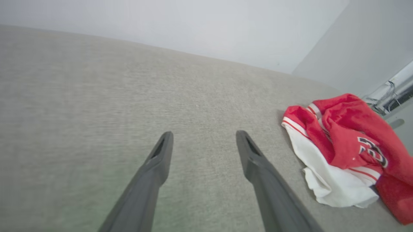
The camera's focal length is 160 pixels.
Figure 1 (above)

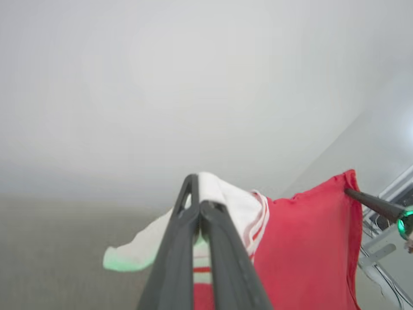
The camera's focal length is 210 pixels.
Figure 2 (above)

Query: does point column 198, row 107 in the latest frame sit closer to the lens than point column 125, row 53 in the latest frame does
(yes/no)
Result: No
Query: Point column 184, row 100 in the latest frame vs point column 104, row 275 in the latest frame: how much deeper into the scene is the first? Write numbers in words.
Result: One hundred nineteen millimetres
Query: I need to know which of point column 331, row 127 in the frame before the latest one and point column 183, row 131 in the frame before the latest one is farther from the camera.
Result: Point column 331, row 127 in the frame before the latest one
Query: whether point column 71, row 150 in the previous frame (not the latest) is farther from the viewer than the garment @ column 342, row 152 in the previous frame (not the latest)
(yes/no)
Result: No
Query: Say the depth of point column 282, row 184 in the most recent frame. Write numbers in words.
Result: Six hundred thirty-nine millimetres
